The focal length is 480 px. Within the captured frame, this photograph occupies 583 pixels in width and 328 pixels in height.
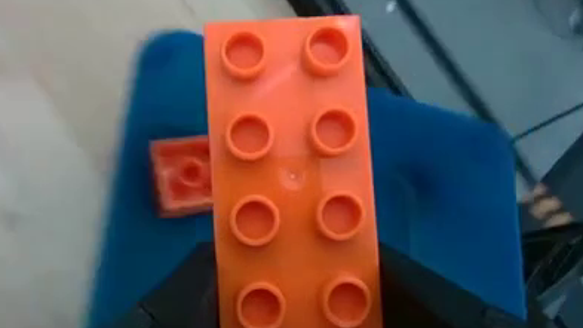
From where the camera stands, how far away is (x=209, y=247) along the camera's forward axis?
3.94 inches

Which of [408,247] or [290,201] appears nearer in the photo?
[290,201]

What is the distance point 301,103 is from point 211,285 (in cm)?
3.9

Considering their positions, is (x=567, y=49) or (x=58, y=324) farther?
(x=567, y=49)

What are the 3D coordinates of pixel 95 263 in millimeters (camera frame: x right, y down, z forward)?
(-87, 44, 204)

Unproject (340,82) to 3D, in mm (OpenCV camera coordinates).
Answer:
(9, -16, 96)

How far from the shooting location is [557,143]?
5.746 ft

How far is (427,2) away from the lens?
170.8cm

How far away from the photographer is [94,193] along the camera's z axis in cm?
21.4

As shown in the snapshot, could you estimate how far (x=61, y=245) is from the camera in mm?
201

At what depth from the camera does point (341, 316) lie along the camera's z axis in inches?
3.56

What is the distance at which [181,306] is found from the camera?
0.232ft

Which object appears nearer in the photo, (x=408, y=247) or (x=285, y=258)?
(x=285, y=258)

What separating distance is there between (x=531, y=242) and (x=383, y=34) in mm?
1339

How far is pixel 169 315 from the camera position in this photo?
2.66 inches

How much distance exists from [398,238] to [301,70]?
0.196 meters

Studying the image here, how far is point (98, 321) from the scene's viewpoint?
0.634 ft

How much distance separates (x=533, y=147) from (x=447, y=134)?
1.617 meters

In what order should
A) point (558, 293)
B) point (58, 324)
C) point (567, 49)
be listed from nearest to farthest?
1. point (58, 324)
2. point (558, 293)
3. point (567, 49)

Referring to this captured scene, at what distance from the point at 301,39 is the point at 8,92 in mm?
176

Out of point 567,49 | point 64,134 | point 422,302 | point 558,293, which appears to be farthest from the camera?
point 567,49

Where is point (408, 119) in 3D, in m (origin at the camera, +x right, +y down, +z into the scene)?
(0.056, -0.021, 0.241)
